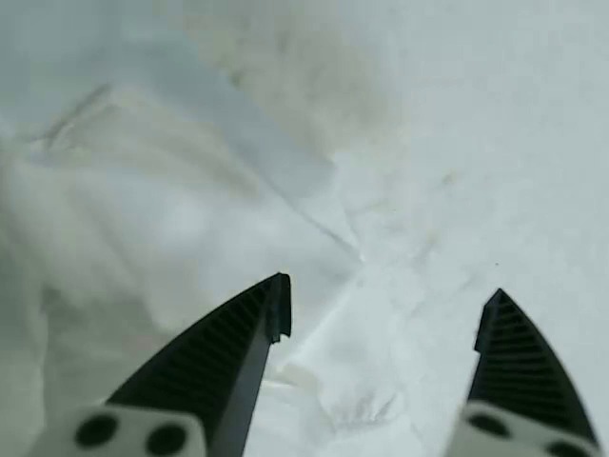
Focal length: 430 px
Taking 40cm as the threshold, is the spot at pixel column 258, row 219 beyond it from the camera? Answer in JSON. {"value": false}
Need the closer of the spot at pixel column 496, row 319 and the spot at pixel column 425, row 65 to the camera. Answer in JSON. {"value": "spot at pixel column 496, row 319"}
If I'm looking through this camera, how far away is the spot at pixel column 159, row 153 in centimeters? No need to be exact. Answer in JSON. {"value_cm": 17}
